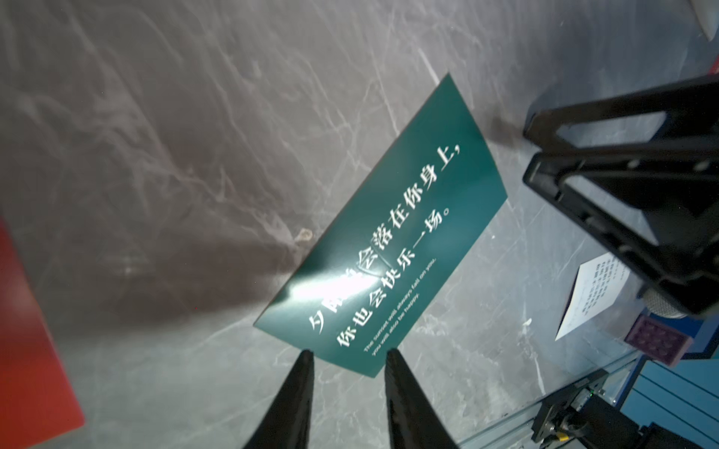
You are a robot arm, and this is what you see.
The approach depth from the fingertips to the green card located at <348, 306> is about 3.9 cm.
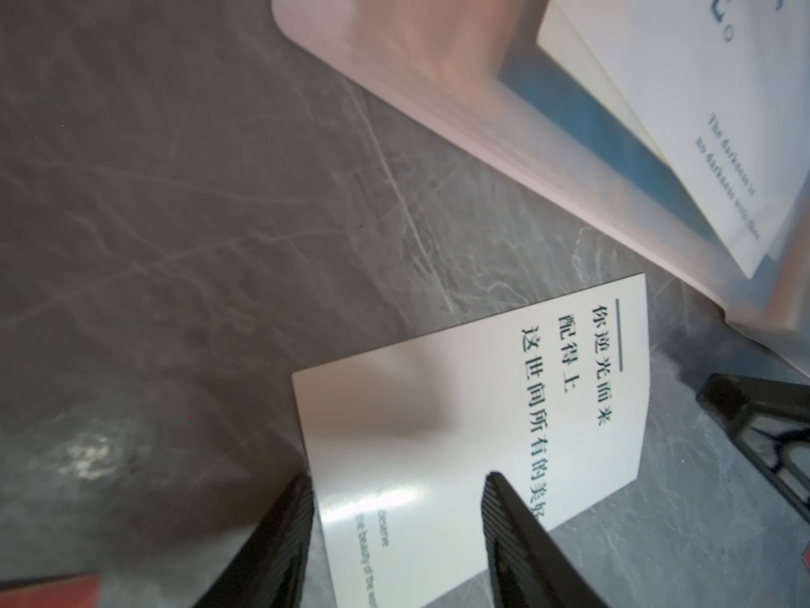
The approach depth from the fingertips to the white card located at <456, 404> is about 2.3 cm.
